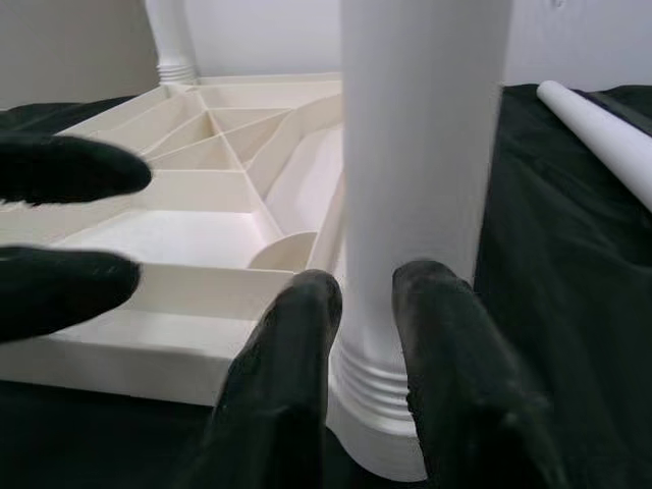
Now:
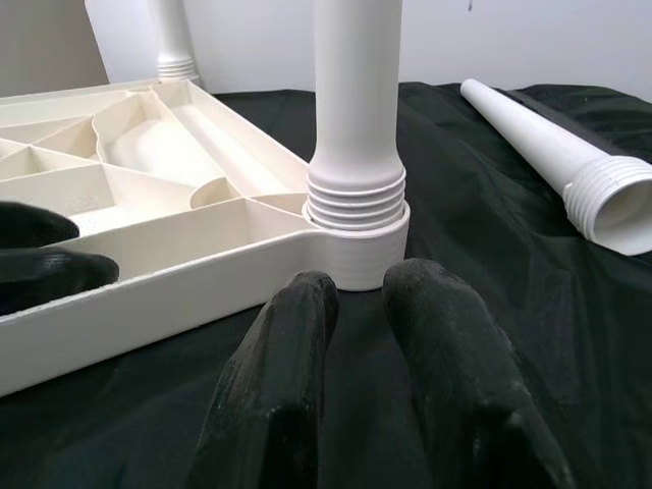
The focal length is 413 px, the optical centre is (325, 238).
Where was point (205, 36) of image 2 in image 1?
[272, 30]
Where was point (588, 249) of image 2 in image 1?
out of view
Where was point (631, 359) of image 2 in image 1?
out of view
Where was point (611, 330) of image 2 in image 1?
out of view
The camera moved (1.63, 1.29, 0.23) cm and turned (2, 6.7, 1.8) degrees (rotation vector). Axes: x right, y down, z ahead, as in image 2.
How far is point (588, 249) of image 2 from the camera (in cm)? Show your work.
Same point in image 1: out of view, so can't triangulate
Estimated depth ≈ 22.6 cm
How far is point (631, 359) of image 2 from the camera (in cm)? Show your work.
Same point in image 1: out of view, so can't triangulate
Estimated depth ≈ 16.5 cm
